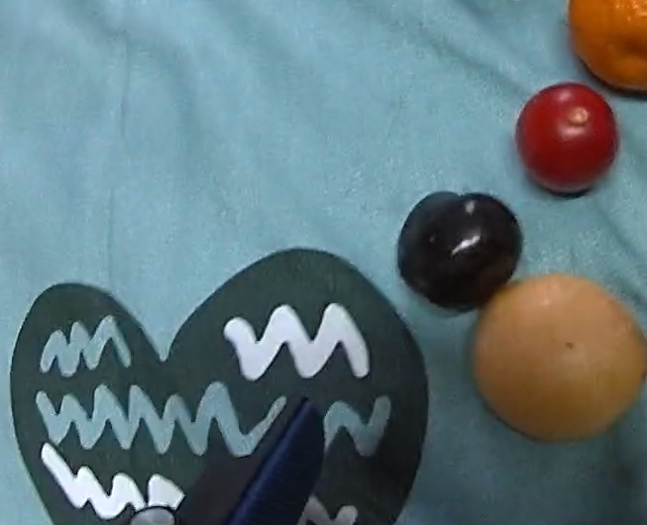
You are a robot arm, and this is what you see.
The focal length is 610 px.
the depth at the tan round fruit at <559, 358>? No need to be exact.
13 centimetres.

the depth at the blue tablecloth at <161, 89>? No need to be exact.
21 centimetres.

the depth at the large mandarin at <639, 20>? No need to be exact.
15 centimetres.

the depth at the red tomato at <567, 135>? No need to be exact.
15 centimetres.

the depth at pixel <200, 381>? No need to be exact.
18 centimetres.

the depth at pixel <552, 412>? No need to be exact.
13 centimetres.

Depth of pixel <292, 295> minus depth of pixel <573, 408>? No need to be exact.
5 centimetres.

Depth to the dark plum at <460, 248>, please. No need to be exact.
15 centimetres.

